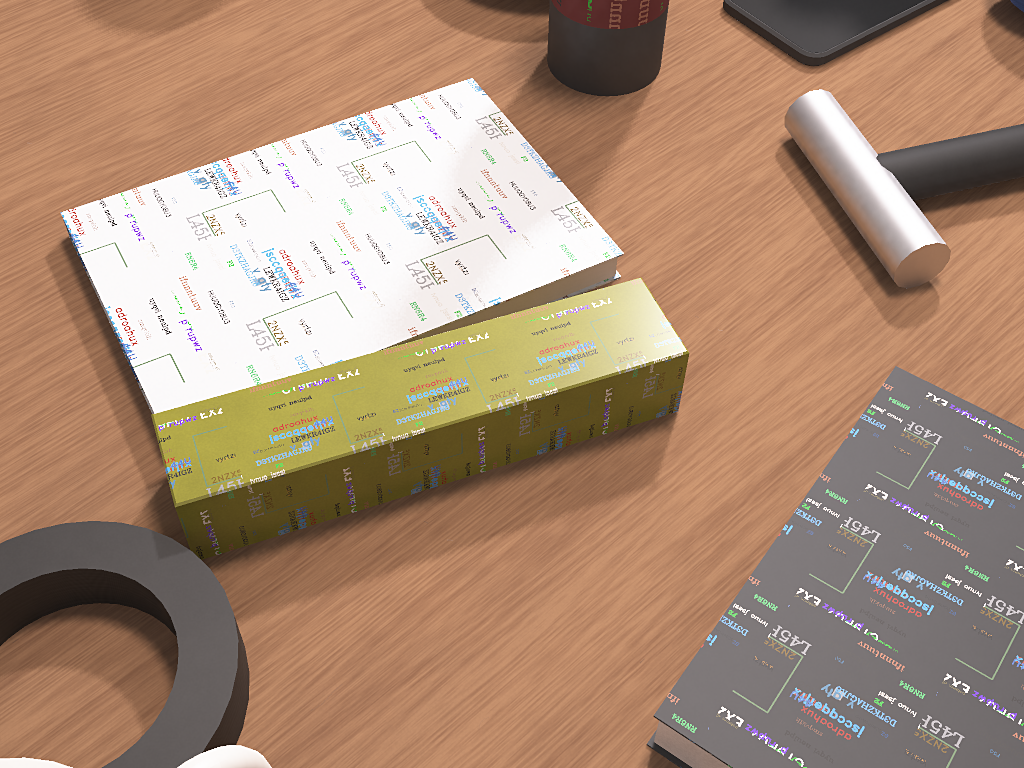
Compute the depth difference, the spot at pixel (834, 195) minus the box at (417, 415). A rough figure will do. 122 millimetres
Estimate the true distance between the hammer at (898, 180) and the spot at pixel (424, 24). A rough figure will do. 268 millimetres
I'd like the distance from the camera to the spot at pixel (461, 214). A rough figure will do. 543 millimetres
Give the depth of the book at (335, 246) relative to the camera. A rough figure will do. 529 millimetres
